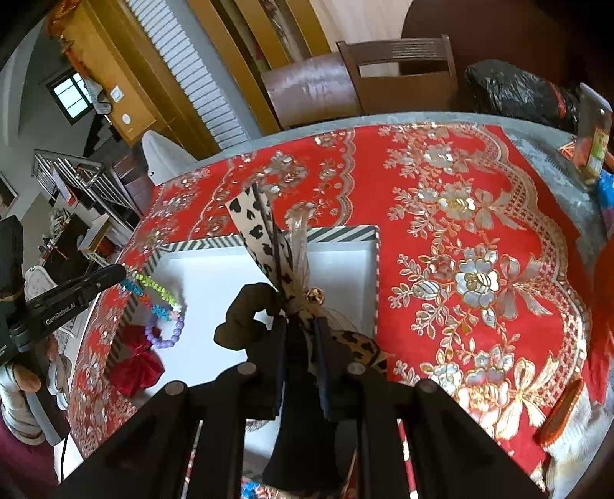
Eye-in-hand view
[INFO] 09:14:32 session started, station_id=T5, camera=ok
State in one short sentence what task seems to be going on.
Hair accessories and beaded bands seem to be getting sorted or handled in a box using grippers.

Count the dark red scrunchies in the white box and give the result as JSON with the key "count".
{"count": 1}

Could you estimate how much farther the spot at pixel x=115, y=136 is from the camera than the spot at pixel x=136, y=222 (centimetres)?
34.5 centimeters

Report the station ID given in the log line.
Station ID T5

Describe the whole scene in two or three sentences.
A table with a shiny floral cloth holds an open white box with a striped rim, containing fabric hair accessories and colourful beaded bands. Black gripper parts reach in from the bottom of the view, and a person's hand is by another black device at the left. Wooden chairs, a black plastic bag and a staircase-like railing are visible in the background.

